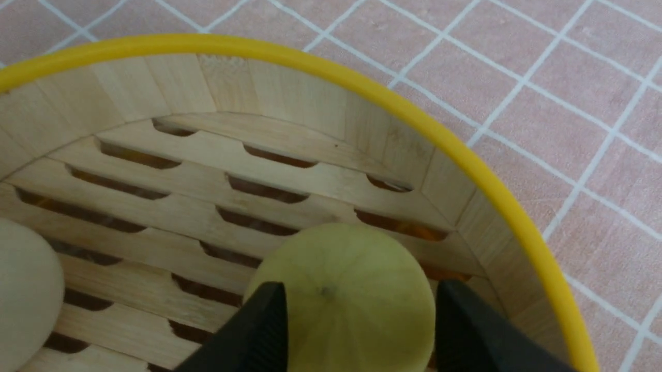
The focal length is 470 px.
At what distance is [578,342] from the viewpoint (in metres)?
0.115

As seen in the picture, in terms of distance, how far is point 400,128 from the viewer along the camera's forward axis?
15.4 cm

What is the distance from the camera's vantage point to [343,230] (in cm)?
13.6

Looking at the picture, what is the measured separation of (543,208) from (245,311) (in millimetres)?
153

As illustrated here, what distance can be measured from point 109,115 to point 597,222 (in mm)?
204

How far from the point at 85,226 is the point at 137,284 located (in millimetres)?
32

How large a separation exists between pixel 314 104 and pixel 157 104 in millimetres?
63

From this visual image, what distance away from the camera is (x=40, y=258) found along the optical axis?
0.465 feet

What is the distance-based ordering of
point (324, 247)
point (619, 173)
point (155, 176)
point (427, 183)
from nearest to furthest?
point (324, 247) < point (427, 183) < point (155, 176) < point (619, 173)

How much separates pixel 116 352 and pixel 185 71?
0.098 metres

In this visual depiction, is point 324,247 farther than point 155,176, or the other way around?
point 155,176

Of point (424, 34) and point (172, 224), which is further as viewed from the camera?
point (424, 34)

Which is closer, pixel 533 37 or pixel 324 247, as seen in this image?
pixel 324 247

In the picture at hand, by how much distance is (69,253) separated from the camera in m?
0.167

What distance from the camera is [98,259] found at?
16.6 centimetres

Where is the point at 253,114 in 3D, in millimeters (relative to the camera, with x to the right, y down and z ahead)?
(-34, -31, 184)

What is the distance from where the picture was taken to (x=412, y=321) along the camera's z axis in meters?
0.123

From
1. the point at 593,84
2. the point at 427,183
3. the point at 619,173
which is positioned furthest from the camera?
the point at 593,84

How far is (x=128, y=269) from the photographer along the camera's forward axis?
0.539ft

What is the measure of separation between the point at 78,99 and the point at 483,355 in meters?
0.160

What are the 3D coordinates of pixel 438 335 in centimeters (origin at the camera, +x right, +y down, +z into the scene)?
(2.4, 3.5, 11.8)

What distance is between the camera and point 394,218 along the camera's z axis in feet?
0.561

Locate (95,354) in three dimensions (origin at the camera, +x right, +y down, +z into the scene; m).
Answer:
(-0.079, 0.051, 0.151)
